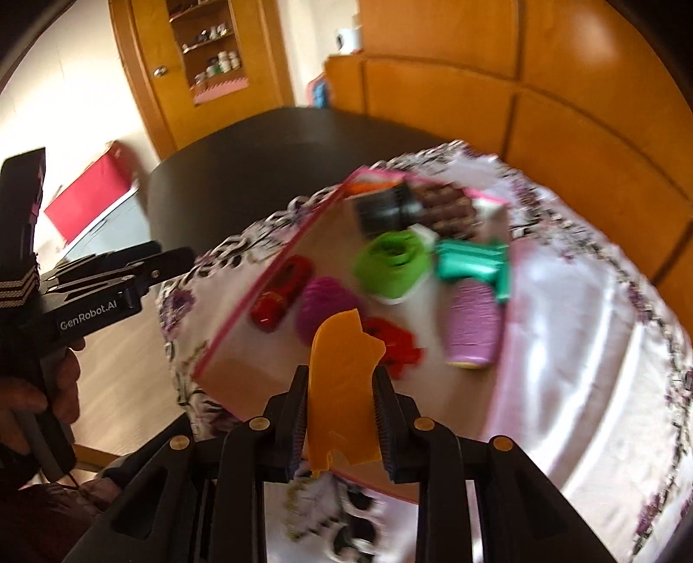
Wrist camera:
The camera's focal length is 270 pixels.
The black cylinder doesn't move. Which way, right or left, does the red car need to travel in the image to reach it?
=> right
Assuming the magenta perforated ball stays put, should the black cylinder be carried down or up in the picture to reach it?
=> down
Is the green cap seen at 394,264 wider than a width of 1 in? Return a boolean.
=> true
Going by the photo, to move the pink tray seen at 269,277 to where the green cap seen at 394,264 is, would you go right or left?
=> right
Image-space vertical direction needed to move the black cylinder onto the red car: up or down?
=> down
Compared with the red block seen at 396,342, is the pink tray seen at 269,277 on the right or the left in the picture?
=> left
With respect to the red block seen at 396,342, does the black cylinder appear down or up in the frame?
=> up
